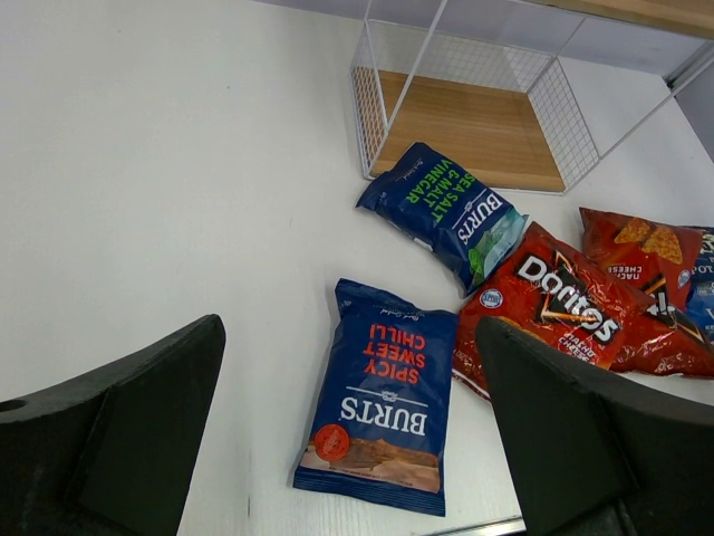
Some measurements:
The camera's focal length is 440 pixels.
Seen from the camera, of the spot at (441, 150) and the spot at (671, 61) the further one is the spot at (671, 61).
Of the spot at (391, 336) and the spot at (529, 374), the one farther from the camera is the spot at (391, 336).
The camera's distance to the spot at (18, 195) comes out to 41 centimeters.
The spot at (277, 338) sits 42 centimeters from the camera.
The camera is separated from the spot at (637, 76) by 84 centimeters.
